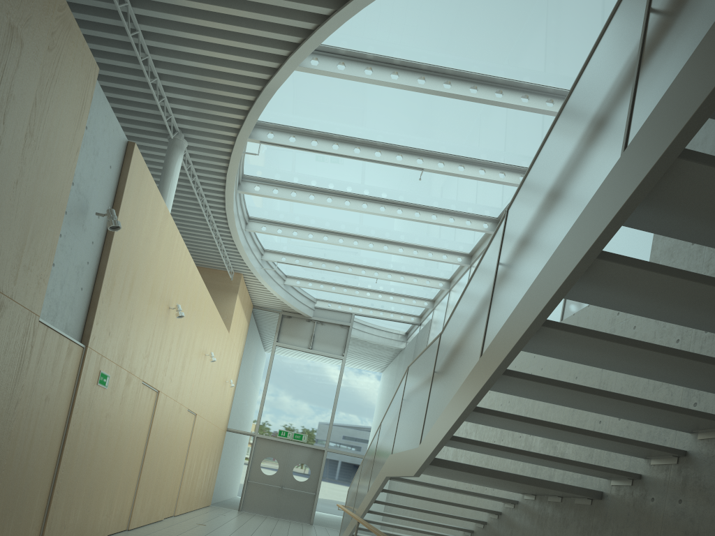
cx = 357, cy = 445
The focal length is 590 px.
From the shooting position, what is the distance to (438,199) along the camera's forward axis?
9.72m

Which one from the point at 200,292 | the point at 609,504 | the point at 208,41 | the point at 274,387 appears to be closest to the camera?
the point at 609,504

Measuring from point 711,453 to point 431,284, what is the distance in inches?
416

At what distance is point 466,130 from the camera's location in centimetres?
768

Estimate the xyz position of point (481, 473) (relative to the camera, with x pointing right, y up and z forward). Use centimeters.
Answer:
(101, -23, 483)

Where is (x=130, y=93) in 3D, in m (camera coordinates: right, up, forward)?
(-2.68, 4.15, 6.99)

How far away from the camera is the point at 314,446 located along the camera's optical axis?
16488mm

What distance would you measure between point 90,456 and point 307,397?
412 inches

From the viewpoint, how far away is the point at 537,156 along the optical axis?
3.28 m

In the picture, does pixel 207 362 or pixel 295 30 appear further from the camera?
pixel 207 362

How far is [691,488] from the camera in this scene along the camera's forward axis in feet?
12.5

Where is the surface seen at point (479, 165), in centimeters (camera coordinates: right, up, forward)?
(173, 399, 844)

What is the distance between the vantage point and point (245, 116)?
7116 millimetres

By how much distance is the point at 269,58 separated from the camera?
239 inches

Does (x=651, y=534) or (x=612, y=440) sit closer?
(x=612, y=440)

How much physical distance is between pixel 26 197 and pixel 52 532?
10.2 ft

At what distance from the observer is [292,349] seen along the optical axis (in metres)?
16.6

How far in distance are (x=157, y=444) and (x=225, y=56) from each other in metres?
5.23

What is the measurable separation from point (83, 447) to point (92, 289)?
62.2 inches

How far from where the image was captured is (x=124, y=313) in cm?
646

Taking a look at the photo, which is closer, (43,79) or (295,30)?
(43,79)

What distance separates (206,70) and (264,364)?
10283 mm

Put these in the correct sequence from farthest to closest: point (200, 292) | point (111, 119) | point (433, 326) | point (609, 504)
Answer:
point (433, 326) → point (200, 292) → point (111, 119) → point (609, 504)
